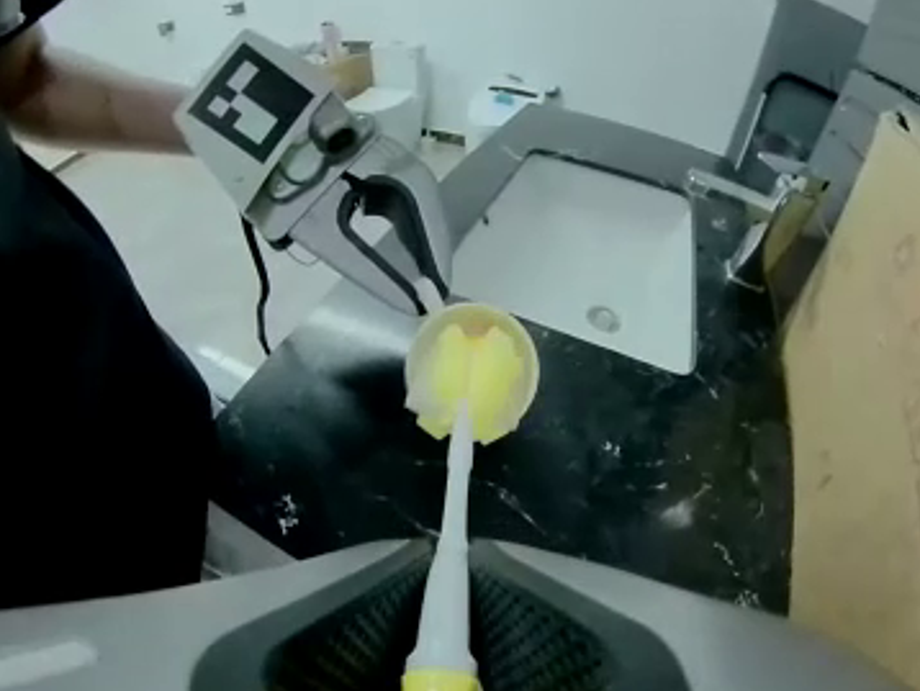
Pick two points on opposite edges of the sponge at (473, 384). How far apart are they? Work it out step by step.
Physical span ≈ 4.8 cm
Opposite edges: (419, 378), (519, 389)
Span in the image = √((519 − 419)² + (389 − 378)²) = 101 px
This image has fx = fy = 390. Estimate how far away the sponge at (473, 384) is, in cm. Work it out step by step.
Distance = focal length × physical span / span in the image = 390 × 4.8 / 101 = 18.5 cm
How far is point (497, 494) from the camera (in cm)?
28.0
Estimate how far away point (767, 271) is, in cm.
42.3
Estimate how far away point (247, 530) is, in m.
0.26
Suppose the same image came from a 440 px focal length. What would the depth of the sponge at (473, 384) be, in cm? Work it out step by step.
Distance = focal length × physical span / span in the image = 440 × 4.8 / 101 = 20.9 cm
